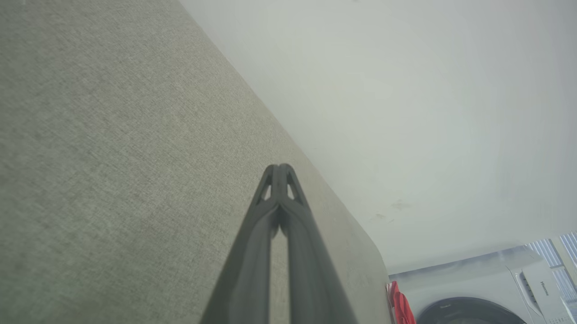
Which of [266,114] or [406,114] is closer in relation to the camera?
[266,114]

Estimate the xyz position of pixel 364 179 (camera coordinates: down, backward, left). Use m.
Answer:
(0.089, -0.800, -0.277)

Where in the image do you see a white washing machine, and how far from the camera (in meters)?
[487,287], 0.922 meters

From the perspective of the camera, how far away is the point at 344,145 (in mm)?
720

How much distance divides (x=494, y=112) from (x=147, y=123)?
0.825m

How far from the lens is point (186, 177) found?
0.643 feet

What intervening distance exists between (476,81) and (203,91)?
67.4 centimetres

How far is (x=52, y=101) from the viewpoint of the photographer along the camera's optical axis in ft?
0.446

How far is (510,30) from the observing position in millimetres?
482

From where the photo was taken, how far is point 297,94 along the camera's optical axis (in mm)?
633

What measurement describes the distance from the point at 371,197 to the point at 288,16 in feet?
2.221

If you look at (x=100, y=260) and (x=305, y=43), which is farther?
(x=305, y=43)

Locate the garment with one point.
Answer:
(401, 306)

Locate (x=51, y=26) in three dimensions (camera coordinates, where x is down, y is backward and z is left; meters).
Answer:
(-0.098, -0.154, 0.181)

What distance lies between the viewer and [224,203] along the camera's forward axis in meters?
0.219

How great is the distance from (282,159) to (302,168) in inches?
2.61

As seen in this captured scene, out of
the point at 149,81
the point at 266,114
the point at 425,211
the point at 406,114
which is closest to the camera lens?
the point at 149,81

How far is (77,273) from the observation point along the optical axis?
0.116 meters

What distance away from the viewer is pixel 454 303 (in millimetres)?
935
